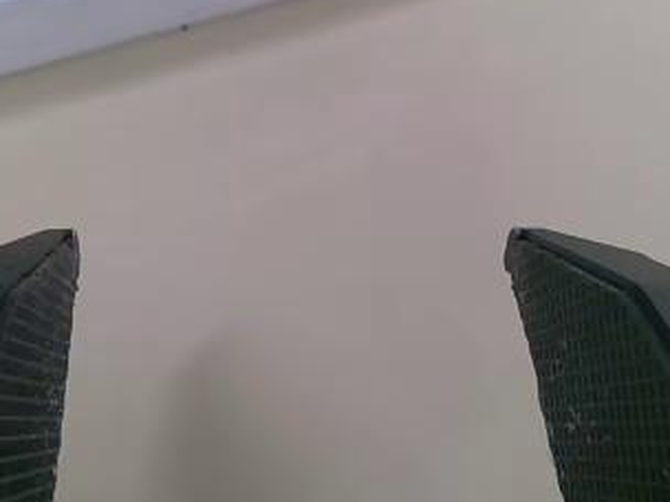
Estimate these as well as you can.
How far does the point at (276,62) lie from the point of view of this shot? Report lengths in cm. -> around 15.4 centimetres
What distance is the point at (113,108) from the camera at? Report lengths in cm. -> around 14.4 centimetres
The point at (261,309) to the point at (272,397), how far? Report lengths in cm. -> around 1.4 centimetres
Depth check: is the point at (261,309) in front of the point at (16,489) from the camera's point of view? -> no
